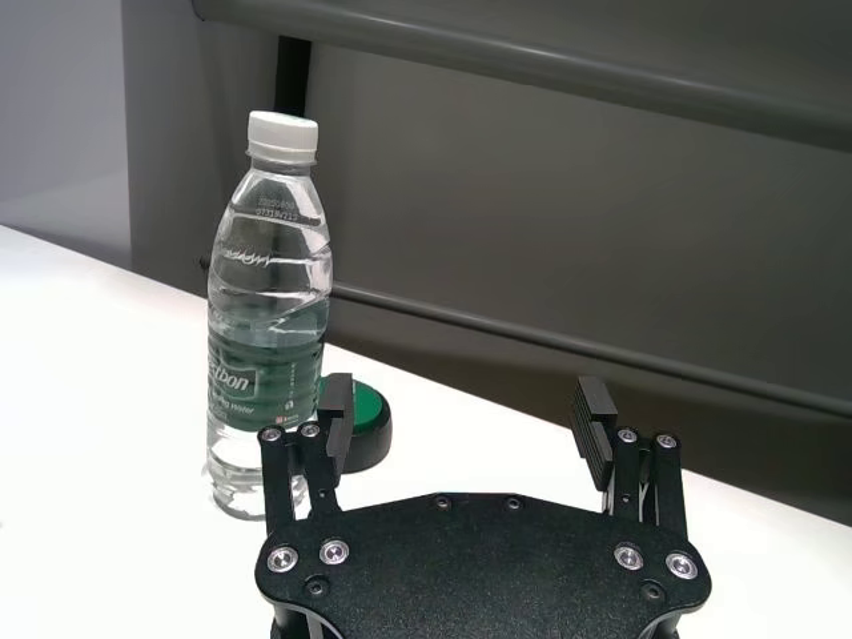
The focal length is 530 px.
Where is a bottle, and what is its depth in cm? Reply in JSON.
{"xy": [268, 321], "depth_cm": 25.4}
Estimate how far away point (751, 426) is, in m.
0.917
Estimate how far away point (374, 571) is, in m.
0.100
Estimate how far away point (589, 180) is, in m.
0.821
